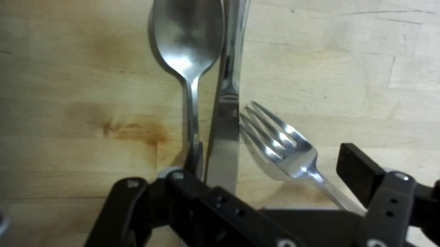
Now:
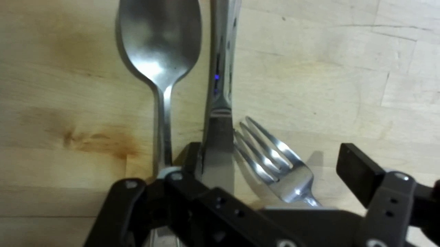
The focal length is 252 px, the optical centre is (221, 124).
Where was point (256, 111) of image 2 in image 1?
[271, 98]
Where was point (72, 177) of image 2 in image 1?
[111, 162]
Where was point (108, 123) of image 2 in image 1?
[140, 114]
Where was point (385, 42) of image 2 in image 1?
[390, 27]
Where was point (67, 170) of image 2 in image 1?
[107, 156]
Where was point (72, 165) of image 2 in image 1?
[110, 152]
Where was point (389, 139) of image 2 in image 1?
[398, 119]
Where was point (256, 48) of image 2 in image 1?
[268, 39]
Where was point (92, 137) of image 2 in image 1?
[127, 126]
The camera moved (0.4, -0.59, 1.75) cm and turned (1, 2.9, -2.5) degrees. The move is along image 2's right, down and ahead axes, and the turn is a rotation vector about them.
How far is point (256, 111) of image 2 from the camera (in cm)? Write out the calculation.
Match in image 1: (271, 98)
Lens distortion: small
Corrected for the turn = (271, 98) rotated by (-1, -2.9, 2.5) degrees = (259, 105)
Shift in y = 105 − 111 = -6 px, too small to triangulate
Depth by eye ≈ 16.1 cm
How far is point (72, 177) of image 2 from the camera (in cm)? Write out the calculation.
Match in image 1: (111, 162)
Lens distortion: small
Corrected for the turn = (111, 162) rotated by (-1, -2.9, 2.5) degrees = (93, 162)
Shift in x = 93 − 72 = 21 px
Pixels from centre = 93 − 221 = -128 px
Depth = (focal length × move right − pixels from centre × move ahead) ÷ shift = (252 × 0.4 − (-128) × 1.75) ÷ 21 = (100.8 − (-224)) ÷ 21 = 324.8 ÷ 21 = 15.5 cm
